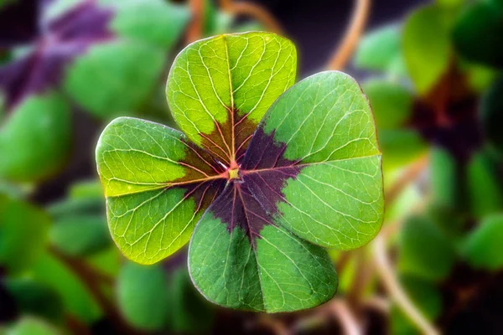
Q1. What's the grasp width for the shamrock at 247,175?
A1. 6.5 centimeters

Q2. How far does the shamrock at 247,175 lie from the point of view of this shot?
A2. 17.6 centimeters

